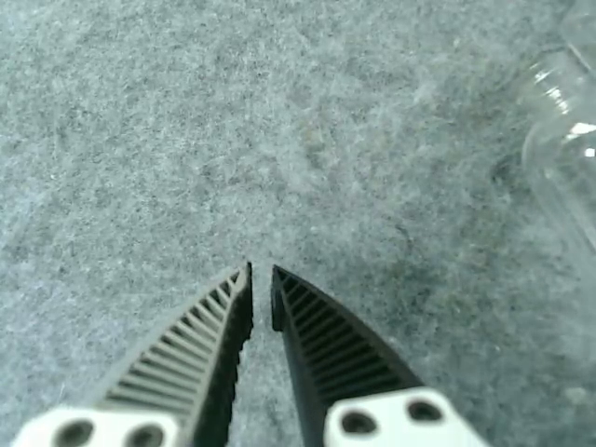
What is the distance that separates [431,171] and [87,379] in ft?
0.462

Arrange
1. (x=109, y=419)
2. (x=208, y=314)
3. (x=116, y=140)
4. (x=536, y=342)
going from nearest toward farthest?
(x=109, y=419), (x=208, y=314), (x=536, y=342), (x=116, y=140)

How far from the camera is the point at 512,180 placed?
14.2cm

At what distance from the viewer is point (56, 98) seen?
0.172 m

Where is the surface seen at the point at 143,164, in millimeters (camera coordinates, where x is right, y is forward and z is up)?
(-59, 160, 24)

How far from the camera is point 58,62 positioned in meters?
0.177

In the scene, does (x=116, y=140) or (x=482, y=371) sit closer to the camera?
(x=482, y=371)

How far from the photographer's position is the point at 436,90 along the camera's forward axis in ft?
0.496

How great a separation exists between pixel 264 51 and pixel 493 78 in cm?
8.5

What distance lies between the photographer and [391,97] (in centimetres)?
15.3

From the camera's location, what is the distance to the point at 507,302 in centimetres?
13.5

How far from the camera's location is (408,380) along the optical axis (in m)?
0.085

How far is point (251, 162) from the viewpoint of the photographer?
15.4 cm

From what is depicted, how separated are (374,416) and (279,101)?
0.118 metres

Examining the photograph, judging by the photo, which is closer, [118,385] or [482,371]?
[118,385]

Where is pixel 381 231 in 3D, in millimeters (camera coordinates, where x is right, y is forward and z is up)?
(29, 144, -1)

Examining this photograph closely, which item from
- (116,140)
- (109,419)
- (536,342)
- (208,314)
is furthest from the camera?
(116,140)

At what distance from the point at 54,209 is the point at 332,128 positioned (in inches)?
4.36

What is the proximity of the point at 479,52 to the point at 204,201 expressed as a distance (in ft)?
0.371

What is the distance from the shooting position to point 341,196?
0.485 ft

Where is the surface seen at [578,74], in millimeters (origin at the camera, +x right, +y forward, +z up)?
(98, 147, 54)

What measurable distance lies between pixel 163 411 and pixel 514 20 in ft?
0.554

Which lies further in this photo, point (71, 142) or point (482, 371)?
point (71, 142)
